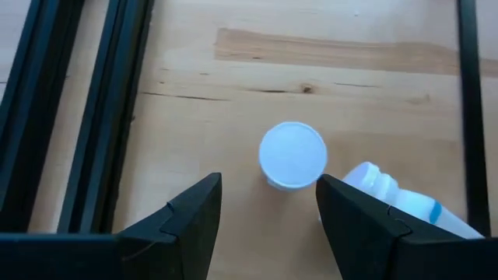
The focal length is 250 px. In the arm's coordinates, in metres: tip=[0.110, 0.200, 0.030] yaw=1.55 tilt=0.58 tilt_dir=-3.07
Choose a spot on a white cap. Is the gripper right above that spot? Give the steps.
White cap: pixel (293, 154)
Where the gripper would land: (273, 186)
Offset right in the image ≈ 0.008 m
Offset up in the image ≈ 0.011 m
Image right, in the arm's axes = (cos(yaw), sin(yaw)) = (cos(1.55), sin(1.55)) = (0.021, 1.000)
Image up, in the arm's axes = (-sin(yaw), cos(yaw)) = (-1.000, 0.021)
Move = offset right × image right + offset up × image up = 0.008 × (0.021, 1.000) + 0.011 × (-1.000, 0.021) = (-0.011, 0.008) m
Goal = tip + move = (0.110, 0.200) + (-0.011, 0.008) = (0.099, 0.208) m
Length of the move = √((-0.011)² + 0.008²) = 0.014 m
Lined up (within 0.02 m)? 0.014 < 0.02, so yes
